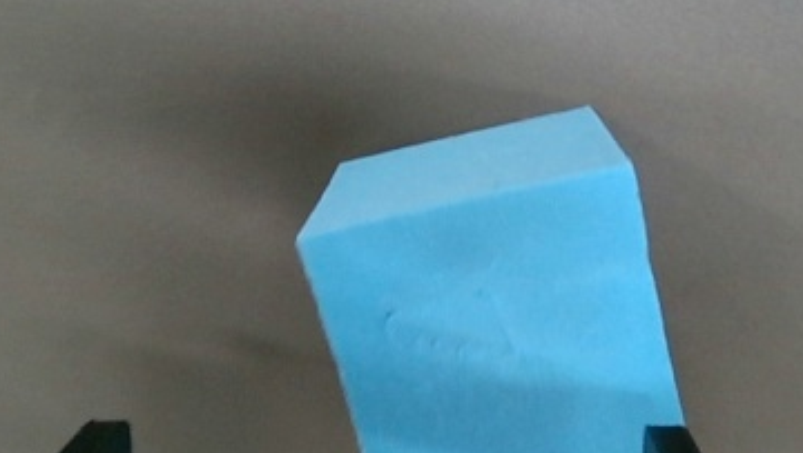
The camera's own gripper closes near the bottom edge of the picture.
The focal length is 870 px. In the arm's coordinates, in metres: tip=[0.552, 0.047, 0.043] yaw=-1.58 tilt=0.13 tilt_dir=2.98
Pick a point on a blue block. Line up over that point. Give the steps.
Blue block: at (473, 262)
Where the gripper would land: (389, 441)
Error right in the picture ≈ 0.017 m
Error up in the picture ≈ 0.038 m
Picture right, in the arm's axes = (cos(yaw), sin(yaw)) = (cos(-1.58), sin(-1.58)) = (-0.009, -1.000)
Picture up, in the arm's axes = (-sin(yaw), cos(yaw)) = (1.000, -0.009)
Move = error right · picture right + error up · picture up = 0.017 · (-0.009, -1.000) + 0.038 · (1.000, -0.009) = (0.038, -0.017) m
Target = tip + move = (0.552, 0.047) + (0.038, -0.017) = (0.590, 0.030) m
Distance to move = √(0.038² + (-0.017)²) = 0.042 m
Lined up to begin with (within 0.02 m)? 0.042 ≥ 0.02, so no
